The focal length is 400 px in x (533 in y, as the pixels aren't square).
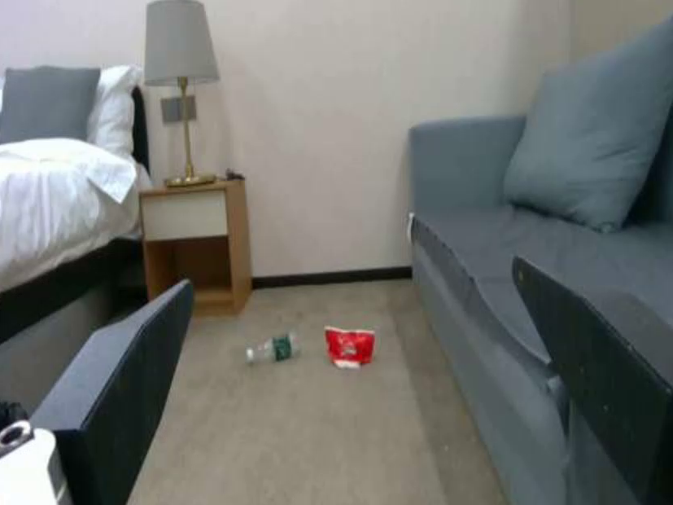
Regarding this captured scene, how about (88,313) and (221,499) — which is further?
(88,313)

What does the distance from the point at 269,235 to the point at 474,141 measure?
102.5 cm

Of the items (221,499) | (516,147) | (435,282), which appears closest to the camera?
(221,499)

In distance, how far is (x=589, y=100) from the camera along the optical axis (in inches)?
50.07

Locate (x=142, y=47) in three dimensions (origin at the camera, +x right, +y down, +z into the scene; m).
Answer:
(-0.955, -0.753, 1.898)

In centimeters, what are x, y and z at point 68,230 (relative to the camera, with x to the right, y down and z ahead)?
(-85.6, -5.4, 124.1)

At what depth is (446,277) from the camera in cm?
109.3

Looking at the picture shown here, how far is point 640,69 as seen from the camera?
3.731 ft

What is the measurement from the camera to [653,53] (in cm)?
111.5

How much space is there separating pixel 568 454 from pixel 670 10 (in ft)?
4.50

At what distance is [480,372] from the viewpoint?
839mm

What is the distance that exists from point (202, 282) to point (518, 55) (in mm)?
1709

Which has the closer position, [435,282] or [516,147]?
[435,282]

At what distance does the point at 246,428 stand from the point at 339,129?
4.015 feet

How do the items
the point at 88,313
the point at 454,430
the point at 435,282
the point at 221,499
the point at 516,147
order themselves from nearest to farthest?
1. the point at 221,499
2. the point at 454,430
3. the point at 435,282
4. the point at 88,313
5. the point at 516,147

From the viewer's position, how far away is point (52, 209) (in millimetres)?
1183

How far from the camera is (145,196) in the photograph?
1.67m

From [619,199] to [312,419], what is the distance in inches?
38.30

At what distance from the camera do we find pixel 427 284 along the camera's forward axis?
1355mm

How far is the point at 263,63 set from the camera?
1.90 metres

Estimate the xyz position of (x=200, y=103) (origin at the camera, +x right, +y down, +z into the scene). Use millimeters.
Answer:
(-673, -551, 1936)

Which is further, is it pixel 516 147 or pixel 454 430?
pixel 516 147

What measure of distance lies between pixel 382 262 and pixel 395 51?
769 millimetres
